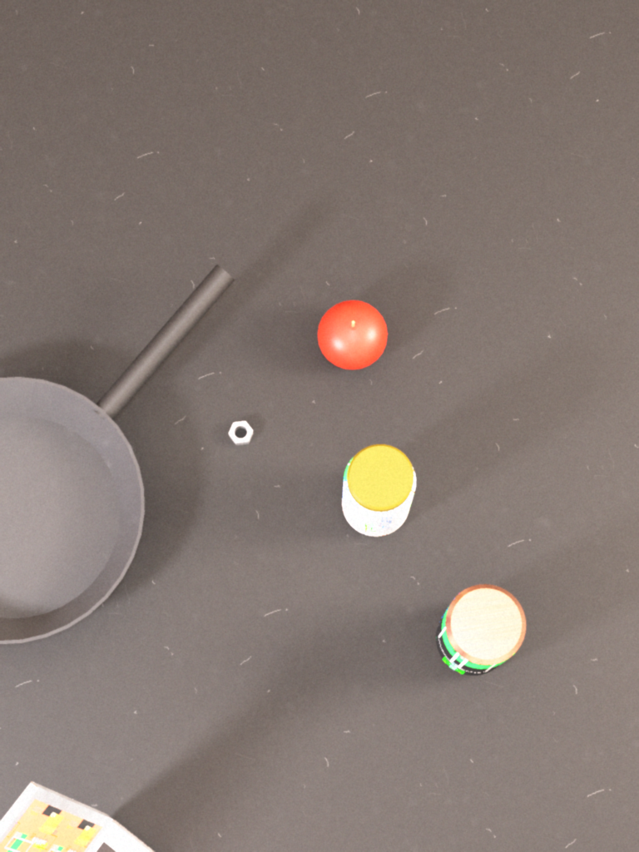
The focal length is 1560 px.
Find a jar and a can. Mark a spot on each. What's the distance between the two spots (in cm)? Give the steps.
Jar: at (378, 489), depth ~ 129.8 cm
Can: at (480, 630), depth ~ 127.4 cm
Gap in the image plane ~ 14.1 cm
Depth gap = 129.8 - 127.4 = 2.4 cm
Total distance = sqrt(gap in the image plane**2 + depth gap**2) = sqrt(14.1**2 + 2.4**2) = 14.3 cm
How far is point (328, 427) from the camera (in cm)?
144.0
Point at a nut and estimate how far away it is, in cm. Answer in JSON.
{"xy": [239, 426], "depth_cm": 143.3}
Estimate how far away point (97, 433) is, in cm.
141.6
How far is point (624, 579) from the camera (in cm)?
140.6
